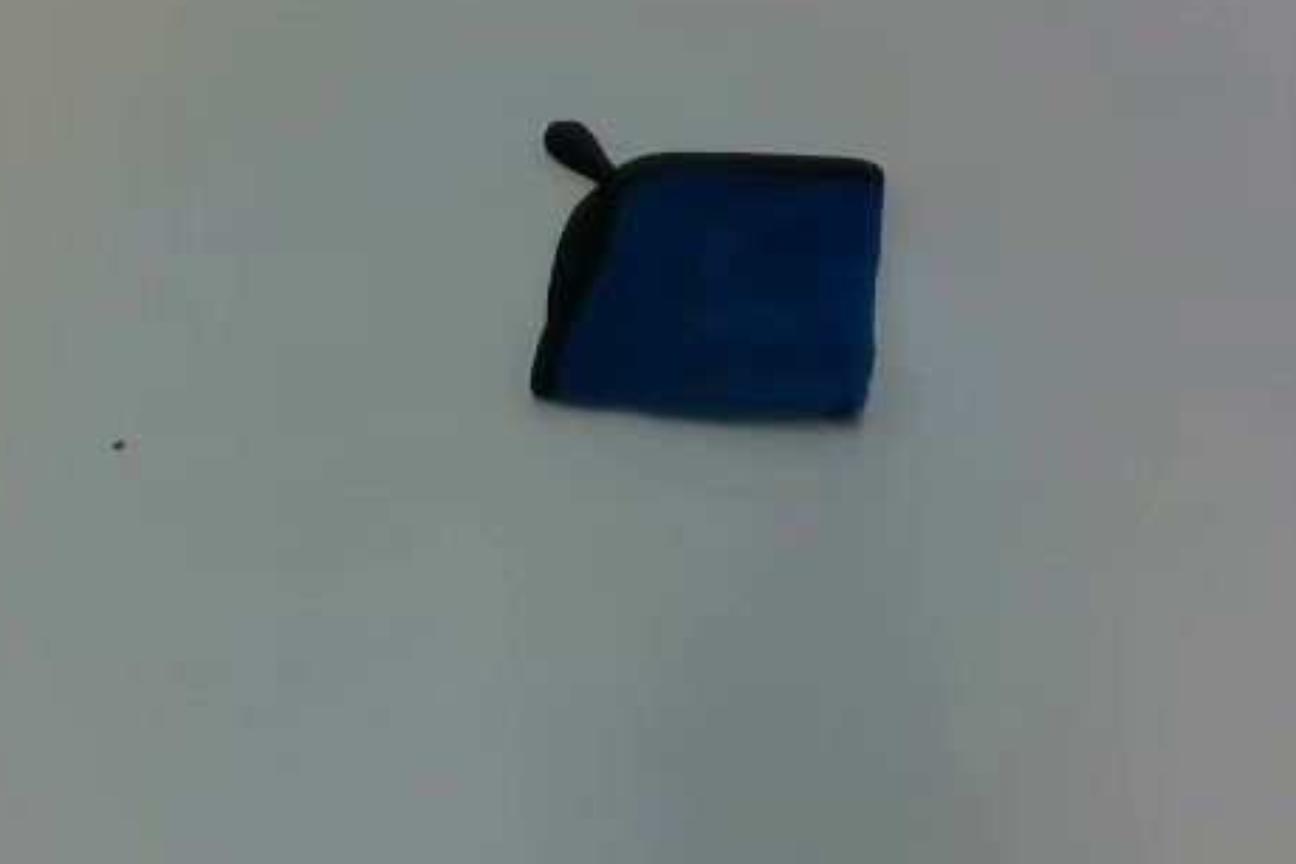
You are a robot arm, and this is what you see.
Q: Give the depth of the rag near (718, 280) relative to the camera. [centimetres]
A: 59.7
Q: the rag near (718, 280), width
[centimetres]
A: 11.2
